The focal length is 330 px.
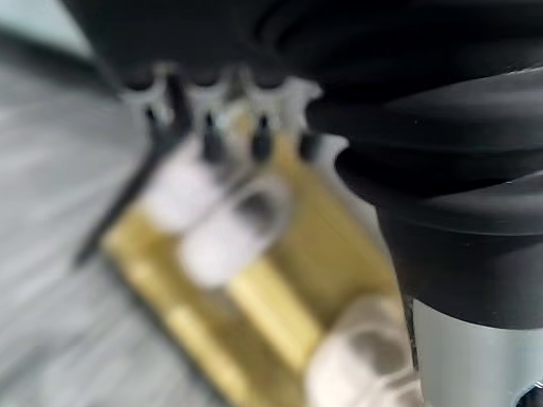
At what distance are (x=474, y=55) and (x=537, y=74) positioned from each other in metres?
0.011

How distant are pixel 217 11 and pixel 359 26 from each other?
36 millimetres

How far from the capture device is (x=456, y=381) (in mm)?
117

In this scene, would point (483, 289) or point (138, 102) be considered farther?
point (138, 102)

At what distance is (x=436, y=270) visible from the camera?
0.317ft

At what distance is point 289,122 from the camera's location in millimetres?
186

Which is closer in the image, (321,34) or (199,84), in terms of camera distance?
(321,34)

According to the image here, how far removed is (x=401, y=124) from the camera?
70 millimetres

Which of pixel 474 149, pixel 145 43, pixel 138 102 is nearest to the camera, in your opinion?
pixel 474 149

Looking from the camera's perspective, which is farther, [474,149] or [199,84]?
[199,84]

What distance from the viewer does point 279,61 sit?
0.084m

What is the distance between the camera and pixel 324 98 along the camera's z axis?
84mm

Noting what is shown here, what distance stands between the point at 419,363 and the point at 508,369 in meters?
0.031

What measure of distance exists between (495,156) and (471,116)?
0.012m

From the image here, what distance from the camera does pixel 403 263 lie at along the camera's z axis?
105mm

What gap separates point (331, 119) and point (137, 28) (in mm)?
56

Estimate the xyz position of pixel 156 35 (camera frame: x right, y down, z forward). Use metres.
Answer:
(-0.031, -0.045, 0.089)

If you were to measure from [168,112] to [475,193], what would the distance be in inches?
4.54

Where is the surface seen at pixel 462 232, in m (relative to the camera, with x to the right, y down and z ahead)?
(0.044, 0.007, 0.079)

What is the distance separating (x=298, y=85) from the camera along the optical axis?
134mm

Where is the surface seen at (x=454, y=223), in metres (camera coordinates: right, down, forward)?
(0.041, 0.005, 0.077)

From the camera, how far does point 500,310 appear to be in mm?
94

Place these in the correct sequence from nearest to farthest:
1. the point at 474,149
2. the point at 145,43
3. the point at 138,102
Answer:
the point at 474,149 → the point at 145,43 → the point at 138,102
